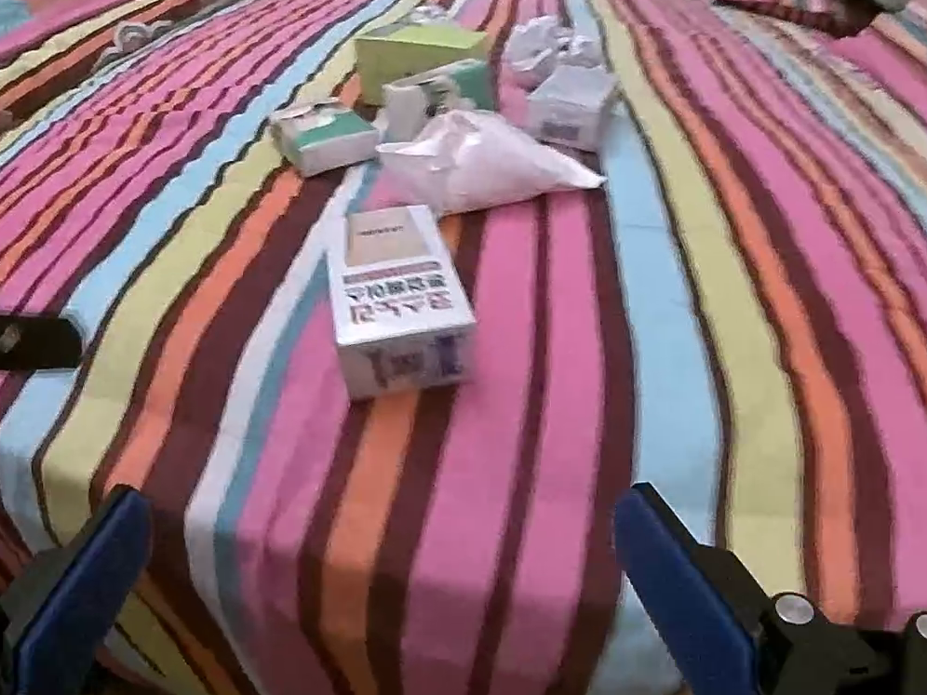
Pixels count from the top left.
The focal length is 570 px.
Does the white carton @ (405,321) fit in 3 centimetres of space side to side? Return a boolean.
False
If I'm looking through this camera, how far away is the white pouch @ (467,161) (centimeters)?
26.8 centimetres from the camera.
